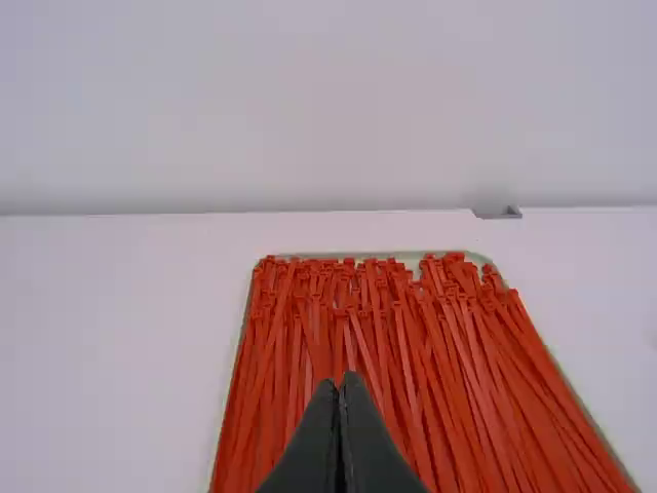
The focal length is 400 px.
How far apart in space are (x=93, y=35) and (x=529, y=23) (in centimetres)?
51.4

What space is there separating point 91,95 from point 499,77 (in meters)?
0.512

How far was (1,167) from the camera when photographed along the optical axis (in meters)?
0.534

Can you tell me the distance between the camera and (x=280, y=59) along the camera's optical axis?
1.586 feet

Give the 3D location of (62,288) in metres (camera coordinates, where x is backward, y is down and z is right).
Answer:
(-0.409, 0.039, -0.283)

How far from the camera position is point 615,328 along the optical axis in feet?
1.222

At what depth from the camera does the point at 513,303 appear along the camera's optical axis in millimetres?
376

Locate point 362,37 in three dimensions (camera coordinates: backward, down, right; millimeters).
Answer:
(-475, -254, 30)

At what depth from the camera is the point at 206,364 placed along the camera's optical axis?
0.328 m

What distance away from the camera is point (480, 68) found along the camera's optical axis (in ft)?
1.636

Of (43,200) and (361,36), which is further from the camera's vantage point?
(43,200)

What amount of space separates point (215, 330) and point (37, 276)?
22.5cm

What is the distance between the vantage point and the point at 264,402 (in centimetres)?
28.8

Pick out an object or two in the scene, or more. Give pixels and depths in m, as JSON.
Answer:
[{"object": "shallow tray", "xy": [478, 256], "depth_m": 0.454}]

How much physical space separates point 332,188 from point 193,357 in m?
0.319

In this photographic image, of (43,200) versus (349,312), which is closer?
(349,312)

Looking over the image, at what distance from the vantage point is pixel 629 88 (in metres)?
0.518

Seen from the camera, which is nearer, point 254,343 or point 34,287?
point 254,343
